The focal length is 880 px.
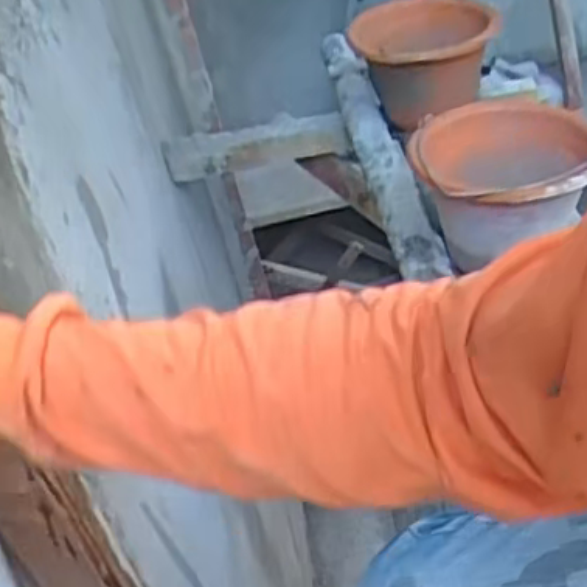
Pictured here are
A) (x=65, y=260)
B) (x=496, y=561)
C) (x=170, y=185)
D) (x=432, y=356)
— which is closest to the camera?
(x=432, y=356)

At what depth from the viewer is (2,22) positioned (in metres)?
1.031

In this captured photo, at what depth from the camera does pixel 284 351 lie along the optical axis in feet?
1.294

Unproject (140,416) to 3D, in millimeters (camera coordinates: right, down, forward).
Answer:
(-66, 54, 390)

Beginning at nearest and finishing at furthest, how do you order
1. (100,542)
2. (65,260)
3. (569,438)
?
(569,438) < (100,542) < (65,260)

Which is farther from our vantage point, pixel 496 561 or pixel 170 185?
pixel 170 185

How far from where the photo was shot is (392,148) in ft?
5.281

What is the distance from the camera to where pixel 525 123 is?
1.249 m

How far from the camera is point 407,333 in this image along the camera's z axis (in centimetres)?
38.0

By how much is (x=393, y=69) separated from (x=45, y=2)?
0.575 m

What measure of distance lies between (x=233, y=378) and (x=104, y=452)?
0.070 m

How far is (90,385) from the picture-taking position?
0.386m

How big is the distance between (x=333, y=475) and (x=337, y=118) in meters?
1.543

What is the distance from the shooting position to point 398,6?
5.660ft

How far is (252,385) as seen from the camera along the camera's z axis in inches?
15.07

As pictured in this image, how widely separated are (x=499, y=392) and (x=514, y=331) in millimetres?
24

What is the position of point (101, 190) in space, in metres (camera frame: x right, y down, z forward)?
(-0.347, -0.187, 1.677)

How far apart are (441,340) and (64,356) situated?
159 mm

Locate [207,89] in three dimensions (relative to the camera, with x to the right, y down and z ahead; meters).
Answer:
(-0.228, -0.550, 2.469)

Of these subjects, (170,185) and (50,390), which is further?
(170,185)

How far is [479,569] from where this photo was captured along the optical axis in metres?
0.462

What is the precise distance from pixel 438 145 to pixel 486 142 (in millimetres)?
95
